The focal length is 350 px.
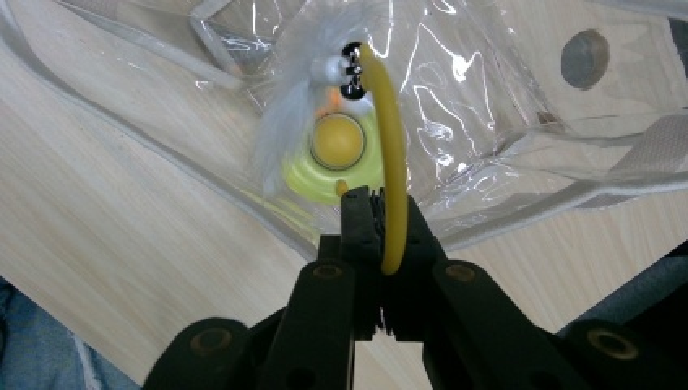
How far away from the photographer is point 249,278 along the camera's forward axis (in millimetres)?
322

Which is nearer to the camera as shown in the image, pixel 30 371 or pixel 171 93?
pixel 171 93

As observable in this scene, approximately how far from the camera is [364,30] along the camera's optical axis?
283 millimetres

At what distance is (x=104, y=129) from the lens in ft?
0.891

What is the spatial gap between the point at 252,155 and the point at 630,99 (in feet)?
1.179

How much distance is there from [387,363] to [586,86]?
33.5 cm

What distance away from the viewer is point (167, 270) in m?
0.308

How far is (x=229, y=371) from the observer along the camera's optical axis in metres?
0.050

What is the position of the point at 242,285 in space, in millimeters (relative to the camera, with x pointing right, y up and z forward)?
(-92, -83, 323)

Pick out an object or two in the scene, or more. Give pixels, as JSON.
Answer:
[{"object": "thin yellow rod", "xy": [391, 163]}, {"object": "yellow-green disc toy", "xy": [335, 160]}, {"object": "white feather tuft", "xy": [279, 129]}, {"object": "clear plastic bag", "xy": [487, 98]}]

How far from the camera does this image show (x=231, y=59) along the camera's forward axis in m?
0.264

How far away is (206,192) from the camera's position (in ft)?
0.972

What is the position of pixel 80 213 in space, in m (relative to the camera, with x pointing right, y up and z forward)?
(-0.214, -0.016, 0.285)

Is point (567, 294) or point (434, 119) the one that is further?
point (567, 294)

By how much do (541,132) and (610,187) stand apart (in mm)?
225

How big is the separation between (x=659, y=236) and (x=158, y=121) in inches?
20.34

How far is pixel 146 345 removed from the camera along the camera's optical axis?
12.74 inches

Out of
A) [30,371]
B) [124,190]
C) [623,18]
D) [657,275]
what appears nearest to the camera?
[124,190]
